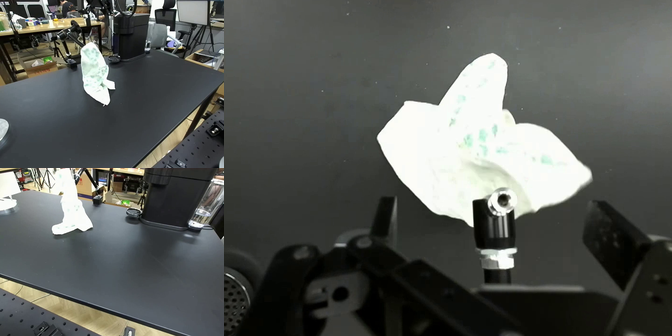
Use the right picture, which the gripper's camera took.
the point at (505, 111) depth (from camera): 451 mm
the point at (283, 185) depth (from camera): 417 mm
the point at (270, 43) depth (from camera): 397 mm
the black bar at pixel (494, 231) depth (from camera): 256 mm
the point at (634, 30) depth (from camera): 477 mm
the point at (446, 83) depth (from camera): 439 mm
the point at (272, 287) depth from viewpoint: 89 mm
